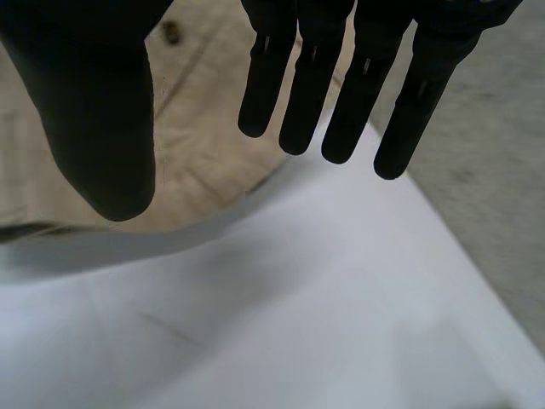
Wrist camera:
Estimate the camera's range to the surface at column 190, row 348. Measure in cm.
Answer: It's roughly 34.3 cm from the lens.
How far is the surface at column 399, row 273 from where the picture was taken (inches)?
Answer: The camera is 18.9 in from the surface at column 399, row 273.
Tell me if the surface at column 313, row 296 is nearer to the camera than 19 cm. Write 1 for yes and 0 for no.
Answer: 0
